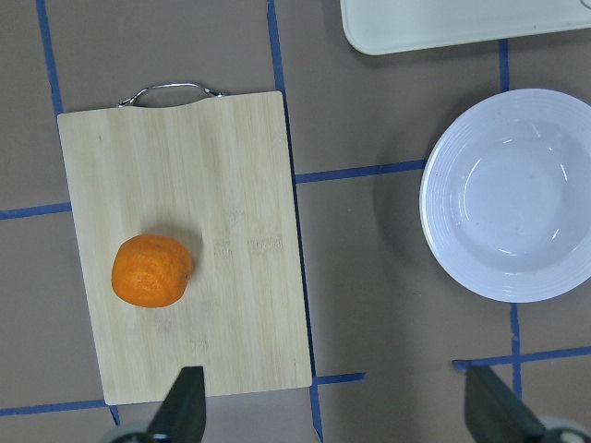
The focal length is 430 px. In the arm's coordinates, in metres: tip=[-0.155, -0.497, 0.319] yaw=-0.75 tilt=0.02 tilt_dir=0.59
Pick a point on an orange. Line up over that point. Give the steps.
Orange: pixel (152, 267)
Going straight down, the gripper lands at: (309, 248)
Gap right in the image ≈ -0.151 m
Gap up in the image ≈ -0.004 m
Image right, in the arm's axes = (cos(yaw), sin(yaw)) = (cos(-0.75), sin(-0.75)) = (0.732, -0.682)
Image up, in the arm's axes = (-sin(yaw), cos(yaw)) = (0.682, 0.732)
Move = gap right * image right + gap up * image up = -0.151 * (0.732, -0.682) + (-0.004) * (0.682, 0.732) = (-0.113, 0.100) m
Goal = tip + move = (-0.155, -0.497) + (-0.113, 0.100) = (-0.268, -0.397) m
Distance to move = sqrt((-0.113)^2 + 0.100^2) = 0.151 m
Lined up before moving (within 0.02 m)? 0.151 >= 0.02, so no
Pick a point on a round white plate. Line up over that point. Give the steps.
Round white plate: pixel (505, 186)
Going straight down, the gripper lands at: (309, 248)
Gap right in the image ≈ 0.214 m
Gap up in the image ≈ 0.065 m
Image right, in the arm's axes = (cos(yaw), sin(yaw)) = (cos(-0.75), sin(-0.75)) = (0.732, -0.682)
Image up, in the arm's axes = (-sin(yaw), cos(yaw)) = (0.682, 0.732)
Move = gap right * image right + gap up * image up = 0.214 * (0.732, -0.682) + 0.065 * (0.682, 0.732) = (0.201, -0.098) m
Goal = tip + move = (-0.155, -0.497) + (0.201, -0.098) = (0.046, -0.595) m
Distance to move = sqrt(0.201^2 + (-0.098)^2) = 0.224 m
Lined up before moving (within 0.02 m)? 0.224 >= 0.02, so no
